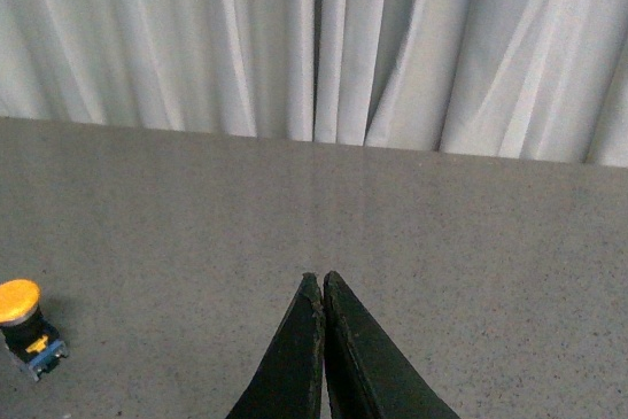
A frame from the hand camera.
how far sideways is the yellow button at (13,301) from the tool tip
(Unit: cm)
=> left: 19.7 cm
Please tell me how far I should go up or down in the end effector's frame to center on the yellow button at (13,301). (Unit: cm)
=> down: 15.9 cm
If we only count the gripper's forward direction, how far is the yellow button at (13,301) from the fingertips? (Unit: cm)
=> 15.5 cm
